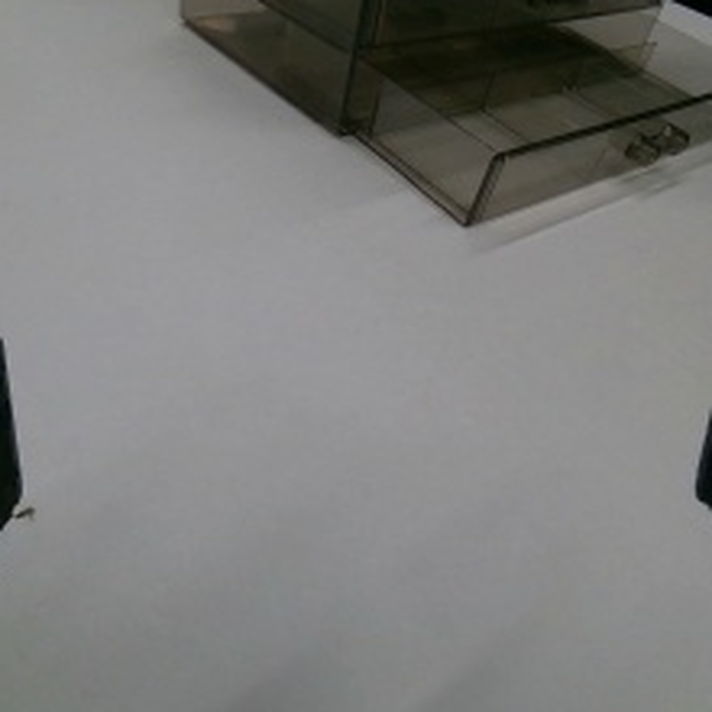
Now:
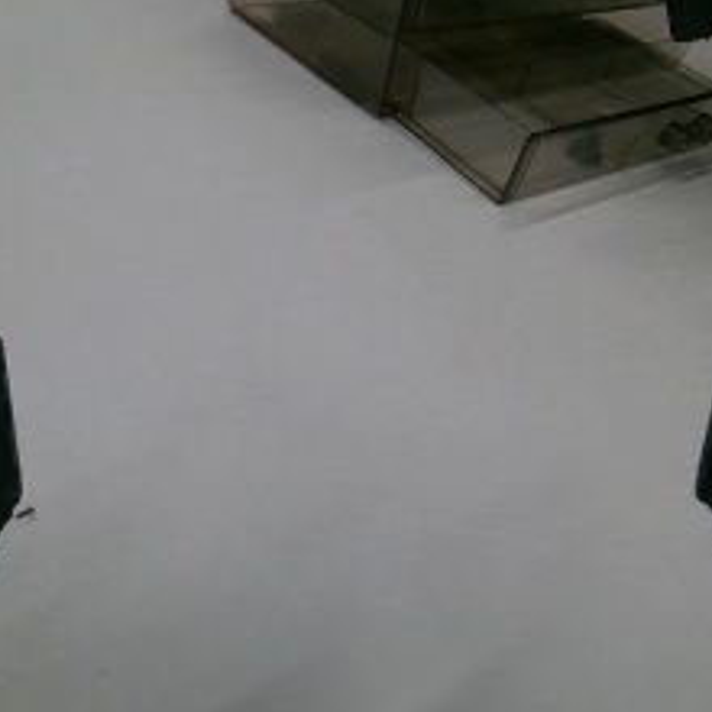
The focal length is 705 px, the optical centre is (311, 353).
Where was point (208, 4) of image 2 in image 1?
[160, 17]
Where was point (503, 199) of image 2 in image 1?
[469, 221]
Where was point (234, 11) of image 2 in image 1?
[187, 24]
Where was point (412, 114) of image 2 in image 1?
[374, 132]
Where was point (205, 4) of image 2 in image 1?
[156, 17]
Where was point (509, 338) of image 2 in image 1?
[479, 373]
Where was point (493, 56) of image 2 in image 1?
[455, 69]
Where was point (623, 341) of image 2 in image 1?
[596, 371]
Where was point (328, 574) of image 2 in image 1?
[291, 654]
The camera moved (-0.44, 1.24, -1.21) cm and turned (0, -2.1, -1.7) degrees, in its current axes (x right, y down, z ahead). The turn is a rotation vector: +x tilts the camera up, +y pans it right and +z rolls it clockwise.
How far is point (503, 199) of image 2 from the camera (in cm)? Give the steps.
Match in image 1: (469, 221)
Lens distortion: small
With the camera's turn undone = (469, 221) rotated by (0, 2.1, 1.7) degrees = (500, 225)
Disparity in y = 225 - 199 = 26 px
Pixels from centre = 225 - 353 = -128 px
Depth = (focal length * move down - pixels from centre * move ahead) / disparity = (705 * 1.24 - (-128) * (-1.21)) / 26 = (874.2 - 154.88) / 26 = 719.32 / 26 = 27.7 cm
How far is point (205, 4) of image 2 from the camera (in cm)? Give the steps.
Match in image 1: (156, 17)
Lens distortion: small
With the camera's turn undone = (156, 17) rotated by (0, 2.1, 1.7) degrees = (193, 15)
Disparity in x = 193 - 205 = -12 px
Pixels from centre = 193 - 311 = -118 px
Depth = (focal length * move right - pixels from centre * move ahead) / disparity = (705 * (-0.44) - (-118) * (-1.21)) / (-12) = (-310.2 - 142.78) / (-12) = -452.98 / (-12) = 37.7 cm
